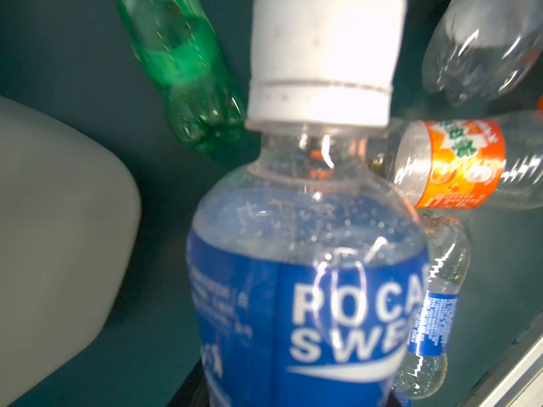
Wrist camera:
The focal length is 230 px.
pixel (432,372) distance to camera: 13.8 centimetres
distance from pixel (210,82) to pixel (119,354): 26.3 centimetres
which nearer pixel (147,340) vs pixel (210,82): pixel (210,82)
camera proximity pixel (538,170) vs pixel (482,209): pixel (538,170)
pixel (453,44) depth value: 15.2 centimetres
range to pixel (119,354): 23.2 centimetres
